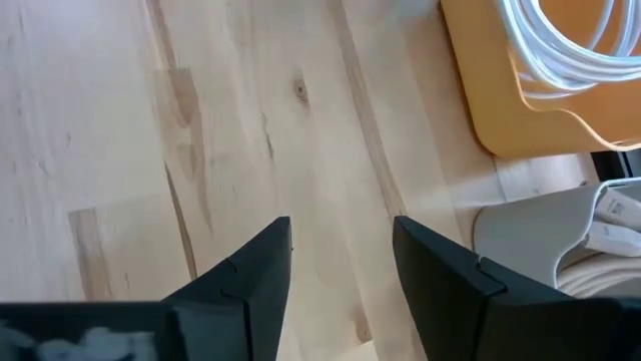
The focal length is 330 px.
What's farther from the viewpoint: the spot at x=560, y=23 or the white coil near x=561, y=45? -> the spot at x=560, y=23
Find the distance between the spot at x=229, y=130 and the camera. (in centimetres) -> 17.9 cm
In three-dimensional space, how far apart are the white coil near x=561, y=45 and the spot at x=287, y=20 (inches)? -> 6.6 in
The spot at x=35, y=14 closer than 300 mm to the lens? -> yep
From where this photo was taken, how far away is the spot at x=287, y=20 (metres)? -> 0.204 m
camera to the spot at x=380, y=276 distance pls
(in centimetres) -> 19.8 cm
